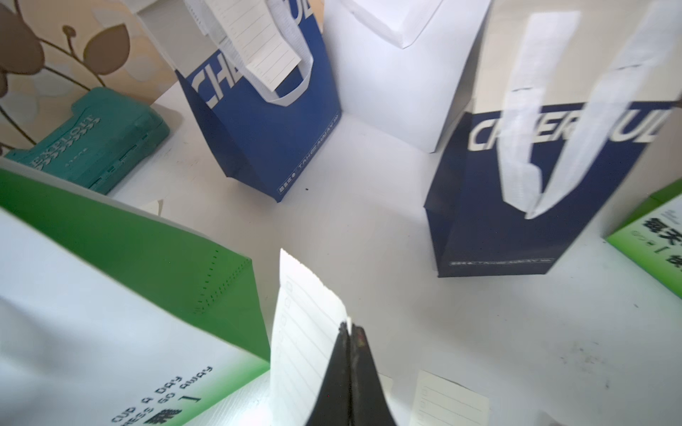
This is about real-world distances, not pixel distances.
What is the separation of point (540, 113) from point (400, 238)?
0.648 ft

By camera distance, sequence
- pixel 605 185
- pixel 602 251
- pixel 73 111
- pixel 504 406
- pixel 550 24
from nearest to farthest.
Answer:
pixel 550 24 → pixel 605 185 → pixel 504 406 → pixel 602 251 → pixel 73 111

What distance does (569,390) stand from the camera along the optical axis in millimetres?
235

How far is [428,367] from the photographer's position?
0.258 metres

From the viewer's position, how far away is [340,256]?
0.327 metres

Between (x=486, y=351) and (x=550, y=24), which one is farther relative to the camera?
(x=486, y=351)

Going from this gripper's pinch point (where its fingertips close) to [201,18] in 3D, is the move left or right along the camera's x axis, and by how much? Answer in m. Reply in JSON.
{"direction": "left", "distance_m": 0.133}

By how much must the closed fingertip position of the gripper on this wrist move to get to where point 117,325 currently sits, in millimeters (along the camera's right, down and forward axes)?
(-112, 2, 20)

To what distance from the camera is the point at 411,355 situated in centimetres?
26.5

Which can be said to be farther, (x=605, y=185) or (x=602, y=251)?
(x=602, y=251)

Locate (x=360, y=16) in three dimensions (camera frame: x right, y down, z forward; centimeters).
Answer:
(1.9, -25.6, 34.2)

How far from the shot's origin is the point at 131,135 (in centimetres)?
42.8

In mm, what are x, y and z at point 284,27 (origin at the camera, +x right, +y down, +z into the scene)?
(-77, -208, 293)

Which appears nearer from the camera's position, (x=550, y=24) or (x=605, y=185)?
(x=550, y=24)

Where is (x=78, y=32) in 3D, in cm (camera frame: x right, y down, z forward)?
(-51.4, -31.4, 45.6)

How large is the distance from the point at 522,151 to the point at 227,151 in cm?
32.2

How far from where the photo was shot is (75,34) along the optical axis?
0.454 m

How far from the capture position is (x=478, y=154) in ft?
0.634

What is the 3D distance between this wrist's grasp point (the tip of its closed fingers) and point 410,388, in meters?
0.212

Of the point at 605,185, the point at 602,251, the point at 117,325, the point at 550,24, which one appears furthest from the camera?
the point at 602,251

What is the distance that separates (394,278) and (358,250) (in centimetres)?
5.8

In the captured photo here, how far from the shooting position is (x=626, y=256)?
0.281m

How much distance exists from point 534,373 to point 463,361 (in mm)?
68

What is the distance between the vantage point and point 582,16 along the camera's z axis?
0.446ft

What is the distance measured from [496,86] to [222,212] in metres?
0.386

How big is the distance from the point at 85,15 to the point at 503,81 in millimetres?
725

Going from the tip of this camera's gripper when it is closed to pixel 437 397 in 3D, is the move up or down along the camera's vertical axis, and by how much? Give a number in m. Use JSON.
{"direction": "down", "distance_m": 0.131}
